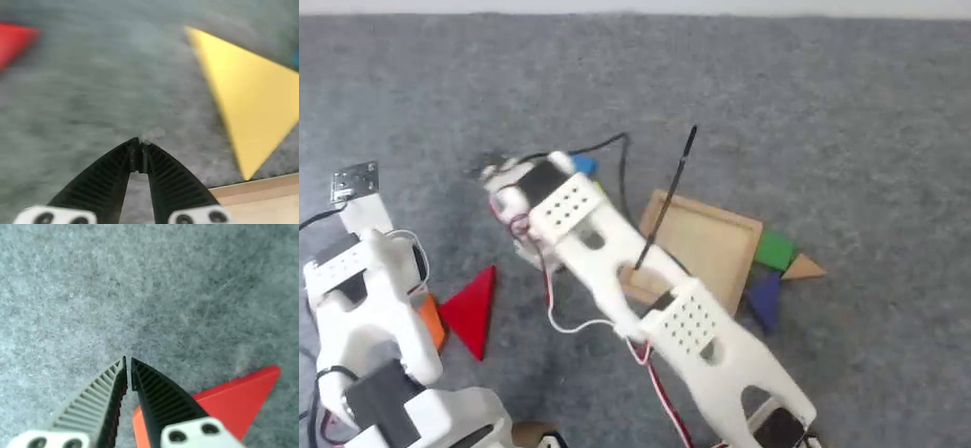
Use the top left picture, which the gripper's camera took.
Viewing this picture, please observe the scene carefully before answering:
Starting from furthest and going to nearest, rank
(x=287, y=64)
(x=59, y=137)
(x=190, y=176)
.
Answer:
(x=59, y=137), (x=287, y=64), (x=190, y=176)

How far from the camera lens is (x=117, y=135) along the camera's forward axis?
14.2 centimetres

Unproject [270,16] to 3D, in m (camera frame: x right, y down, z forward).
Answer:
(0.060, -0.049, 0.109)

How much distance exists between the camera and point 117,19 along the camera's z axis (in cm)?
11.0

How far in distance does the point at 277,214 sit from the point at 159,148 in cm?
12.0

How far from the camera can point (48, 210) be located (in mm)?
73

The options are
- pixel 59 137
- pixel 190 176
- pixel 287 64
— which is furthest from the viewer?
pixel 59 137

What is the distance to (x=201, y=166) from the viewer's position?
0.503 ft

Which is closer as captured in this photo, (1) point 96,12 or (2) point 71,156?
(1) point 96,12

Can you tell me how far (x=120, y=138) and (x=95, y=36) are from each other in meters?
0.066

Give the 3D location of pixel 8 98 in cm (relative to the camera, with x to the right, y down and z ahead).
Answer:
(-9.0, -0.8, 13.1)

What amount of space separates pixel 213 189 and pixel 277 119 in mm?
68

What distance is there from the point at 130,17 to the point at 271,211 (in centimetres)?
17.3

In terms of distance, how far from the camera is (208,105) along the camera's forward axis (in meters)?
0.132

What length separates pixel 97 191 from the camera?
87 mm

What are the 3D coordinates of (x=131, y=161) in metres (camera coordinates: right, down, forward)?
(-0.012, 0.027, 0.116)

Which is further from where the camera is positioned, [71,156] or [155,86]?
[71,156]

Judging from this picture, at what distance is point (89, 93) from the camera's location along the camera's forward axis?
129 mm

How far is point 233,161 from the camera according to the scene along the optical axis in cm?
15.1

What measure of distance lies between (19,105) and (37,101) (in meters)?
0.012

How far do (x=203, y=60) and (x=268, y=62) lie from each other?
3.6cm

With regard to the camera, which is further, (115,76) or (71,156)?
(71,156)

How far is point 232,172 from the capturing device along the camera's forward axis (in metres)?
0.155
